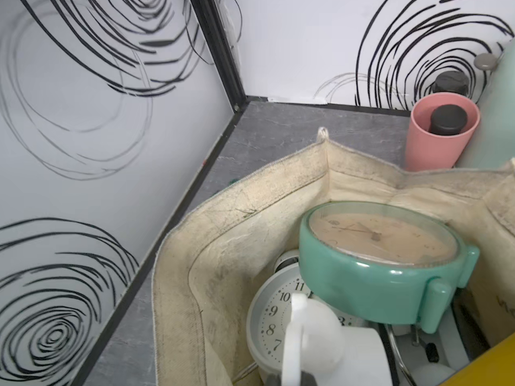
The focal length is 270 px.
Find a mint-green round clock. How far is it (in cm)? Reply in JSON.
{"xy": [385, 262], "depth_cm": 17.0}
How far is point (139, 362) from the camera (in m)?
0.36
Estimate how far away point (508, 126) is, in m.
0.30
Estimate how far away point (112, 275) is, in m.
0.45
